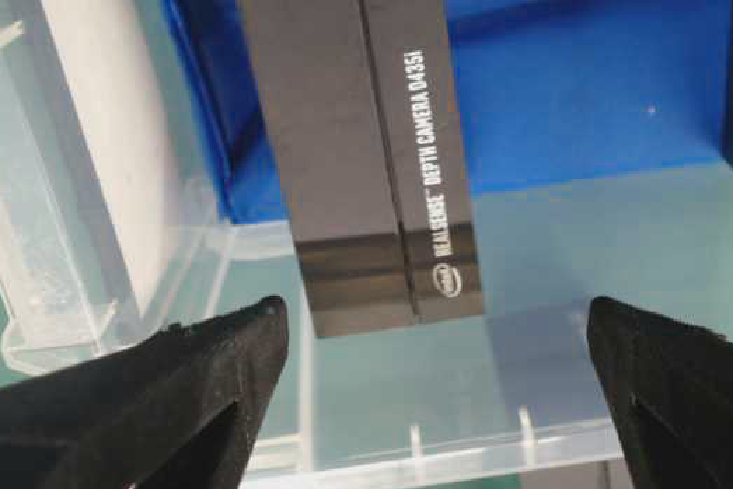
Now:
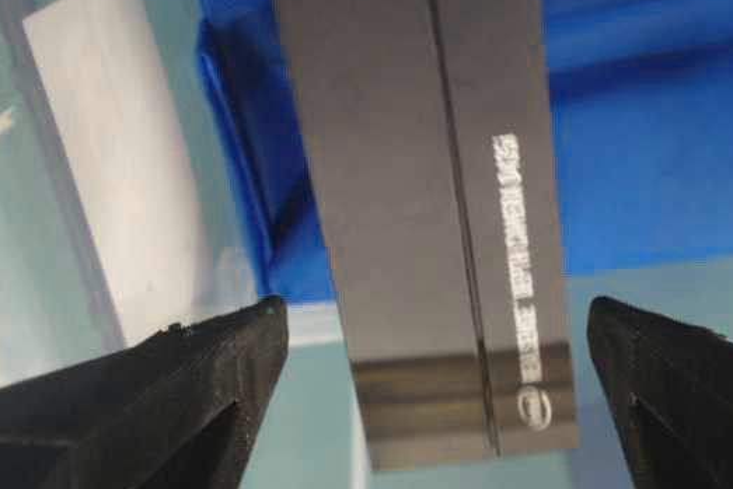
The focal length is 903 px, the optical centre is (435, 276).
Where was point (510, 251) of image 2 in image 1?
[420, 146]
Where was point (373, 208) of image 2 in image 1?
[309, 111]
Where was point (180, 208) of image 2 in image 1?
[151, 121]
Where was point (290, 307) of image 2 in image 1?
[247, 224]
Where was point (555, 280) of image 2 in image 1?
[459, 170]
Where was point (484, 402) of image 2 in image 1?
[405, 276]
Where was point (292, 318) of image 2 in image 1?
[249, 234]
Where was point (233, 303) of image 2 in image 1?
[197, 212]
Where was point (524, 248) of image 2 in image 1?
[432, 143]
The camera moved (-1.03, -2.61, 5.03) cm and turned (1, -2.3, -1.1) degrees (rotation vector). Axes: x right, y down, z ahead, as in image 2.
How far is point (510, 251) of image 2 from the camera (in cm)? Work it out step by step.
Match in image 1: (420, 146)
Lens distortion: small
With the camera's turn undone = (420, 146) rotated by (-1, 2.3, 1.1) degrees = (459, 162)
Shift in y = 162 - 251 = -89 px
Pixels from centre = 162 - 276 = -114 px
Depth = (focal length * move down - pixels from centre * move ahead) / shift = (903 * (-2.61) - (-114) * 5.03) / (-89) = (-2356.83 - (-573.42)) / (-89) = -1783.41 / (-89) = 20.0 cm
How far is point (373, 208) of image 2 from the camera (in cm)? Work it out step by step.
Match in image 1: (309, 111)
Lens distortion: small
With the camera's turn undone = (309, 111) rotated by (-1, 2.3, 1.1) degrees = (349, 126)
Shift in y = 126 - 208 = -82 px
Pixels from centre = 126 - 276 = -150 px
Depth = (focal length * move down - pixels from centre * move ahead) / shift = (903 * (-2.61) - (-150) * 5.03) / (-82) = (-2356.83 - (-754.5)) / (-82) = -1602.33 / (-82) = 19.5 cm
